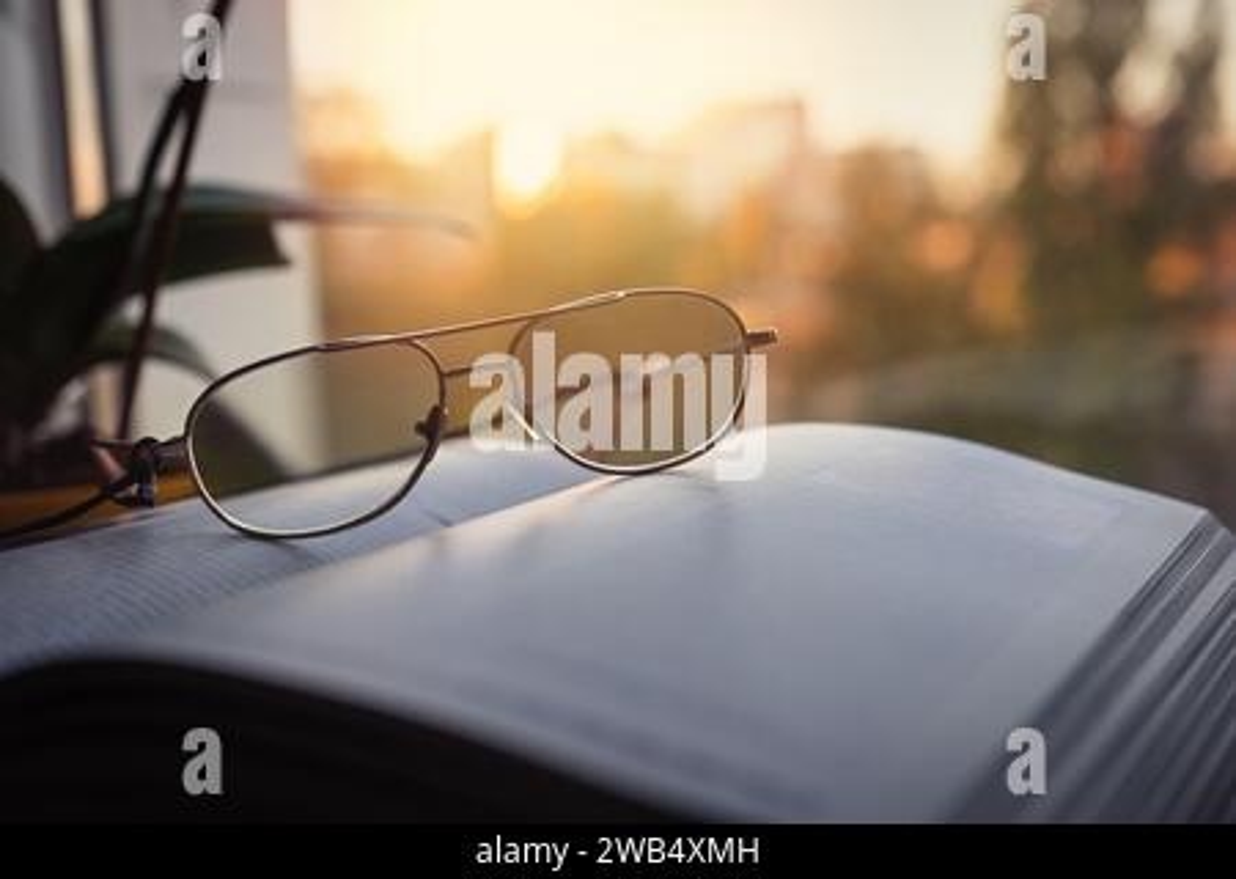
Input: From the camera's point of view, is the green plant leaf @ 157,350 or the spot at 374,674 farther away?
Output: the green plant leaf @ 157,350
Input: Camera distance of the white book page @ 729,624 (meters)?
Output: 0.390 meters
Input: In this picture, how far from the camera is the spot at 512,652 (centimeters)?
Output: 37.8 centimeters
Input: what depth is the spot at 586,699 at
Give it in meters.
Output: 0.365 meters
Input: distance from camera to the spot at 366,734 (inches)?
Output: 14.3 inches
